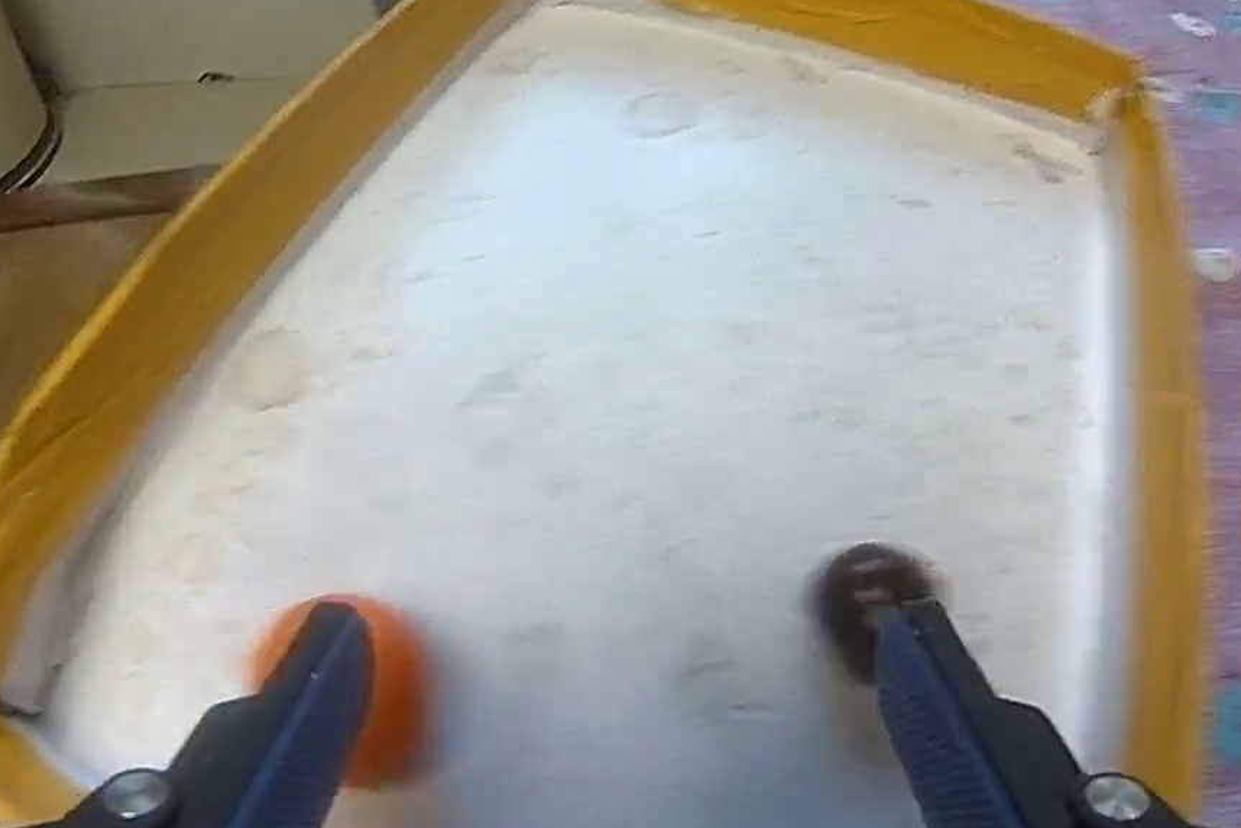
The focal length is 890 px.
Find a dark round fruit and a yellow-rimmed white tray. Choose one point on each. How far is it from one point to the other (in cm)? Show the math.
Dark round fruit: at (871, 575), depth ≈ 16.2 cm
Yellow-rimmed white tray: at (671, 262), depth ≈ 23.7 cm
Offset in the image plane ≈ 7.6 cm
Depth offset = 23.7 - 16.2 = 7.5 cm
Total distance = √(offset in the image plane² + depth offset²) = √(7.6² + 7.5²) = 10.7 cm
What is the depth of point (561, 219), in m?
0.246
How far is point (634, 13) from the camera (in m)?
0.311
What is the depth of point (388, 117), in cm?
25.3
